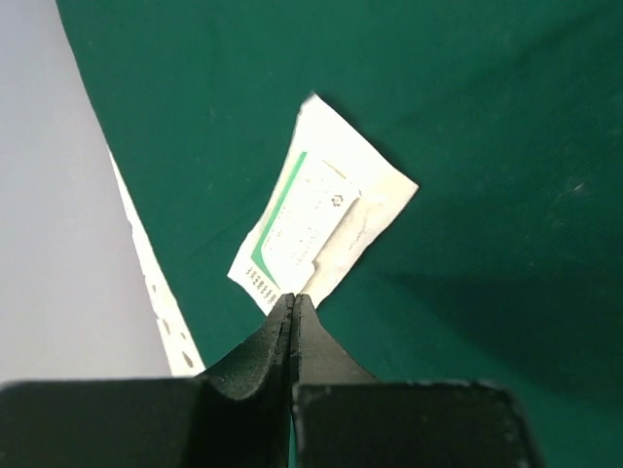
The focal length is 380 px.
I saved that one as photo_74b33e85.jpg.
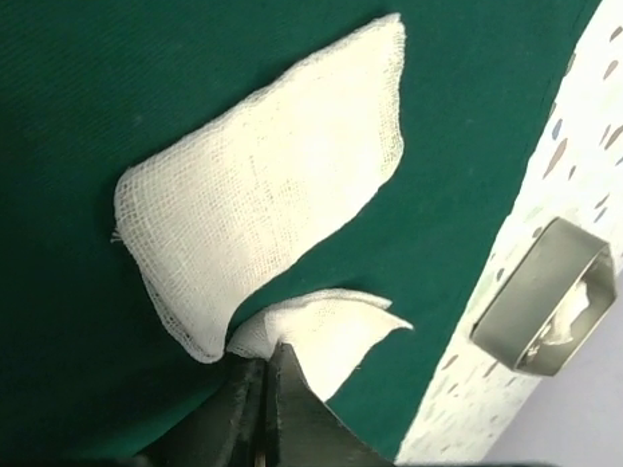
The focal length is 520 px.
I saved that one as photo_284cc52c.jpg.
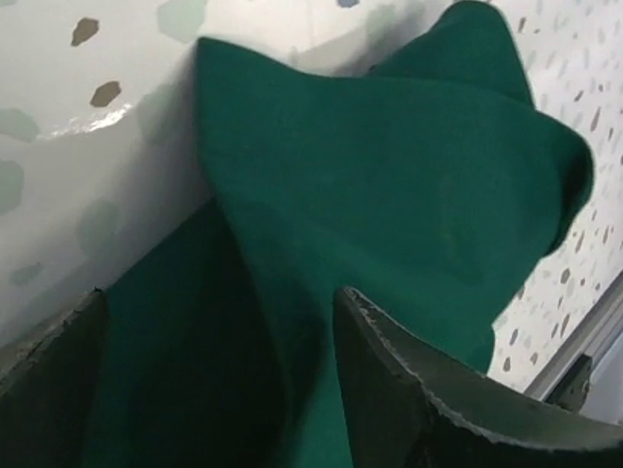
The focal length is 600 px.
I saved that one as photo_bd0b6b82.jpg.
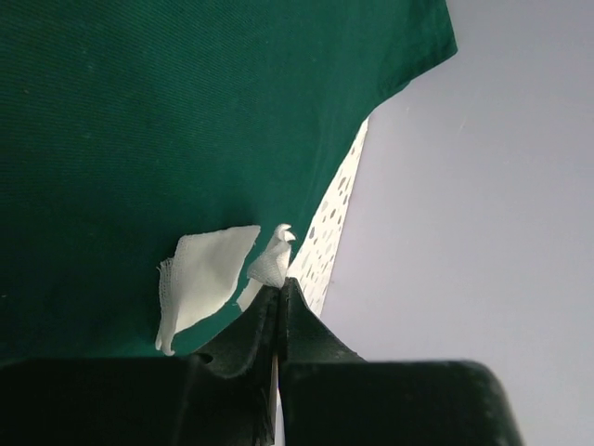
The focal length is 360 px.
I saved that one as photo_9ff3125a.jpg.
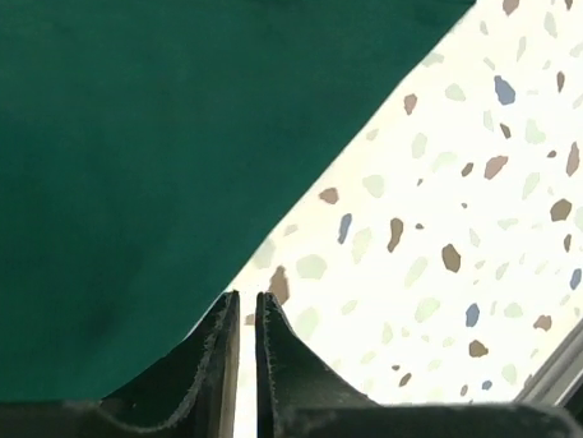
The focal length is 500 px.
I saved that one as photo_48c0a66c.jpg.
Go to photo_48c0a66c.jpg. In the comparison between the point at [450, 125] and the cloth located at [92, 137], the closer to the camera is the cloth located at [92, 137].
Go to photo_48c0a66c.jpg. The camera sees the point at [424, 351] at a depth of 12.0 inches.
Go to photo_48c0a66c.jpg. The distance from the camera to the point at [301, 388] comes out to 3.1 inches.
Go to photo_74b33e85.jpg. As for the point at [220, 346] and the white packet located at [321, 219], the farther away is the point at [220, 346].
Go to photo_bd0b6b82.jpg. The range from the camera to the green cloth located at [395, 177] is 8.6 inches.
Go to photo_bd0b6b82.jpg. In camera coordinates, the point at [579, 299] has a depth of 24.7 inches.
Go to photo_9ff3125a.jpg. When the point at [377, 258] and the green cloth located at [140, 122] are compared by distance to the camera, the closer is the green cloth located at [140, 122].
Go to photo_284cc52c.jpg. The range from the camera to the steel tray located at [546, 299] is 11.2 inches.
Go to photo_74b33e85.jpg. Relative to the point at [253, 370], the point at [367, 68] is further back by 2.2 inches.
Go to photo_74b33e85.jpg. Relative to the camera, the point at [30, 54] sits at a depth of 12.8 inches.
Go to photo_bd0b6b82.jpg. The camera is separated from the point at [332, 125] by 8.2 inches.
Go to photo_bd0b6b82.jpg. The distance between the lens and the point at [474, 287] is 9.3 inches.
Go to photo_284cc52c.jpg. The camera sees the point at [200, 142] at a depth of 3.6 inches.
